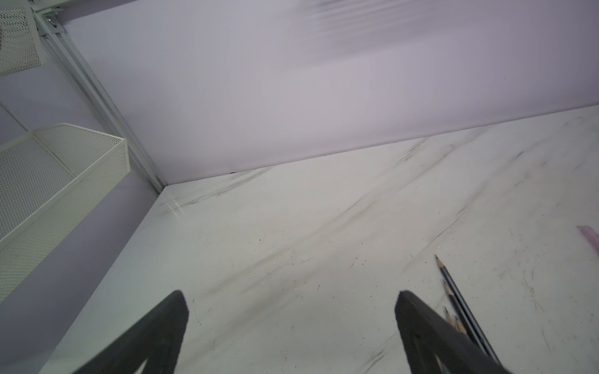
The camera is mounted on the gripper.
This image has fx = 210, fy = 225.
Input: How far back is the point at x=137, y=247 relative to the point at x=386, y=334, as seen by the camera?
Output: About 19.3 centimetres further away.
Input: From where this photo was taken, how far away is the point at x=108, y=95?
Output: I'd estimate 48.2 centimetres.
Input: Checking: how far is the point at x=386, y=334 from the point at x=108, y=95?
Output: Looks like 68.2 centimetres.
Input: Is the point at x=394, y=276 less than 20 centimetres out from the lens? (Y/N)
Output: N
